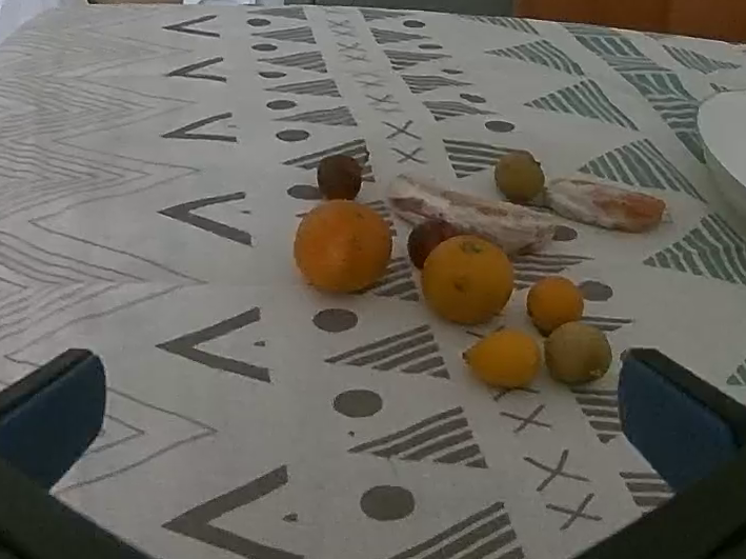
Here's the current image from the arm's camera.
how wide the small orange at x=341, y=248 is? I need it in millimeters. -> 41mm
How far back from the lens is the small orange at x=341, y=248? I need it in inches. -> Maybe 12.6in.
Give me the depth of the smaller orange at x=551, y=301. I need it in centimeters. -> I'd say 31.9cm.
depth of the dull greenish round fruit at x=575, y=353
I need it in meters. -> I'd say 0.292m.
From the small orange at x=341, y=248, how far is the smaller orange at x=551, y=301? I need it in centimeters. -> The distance is about 9.1cm.
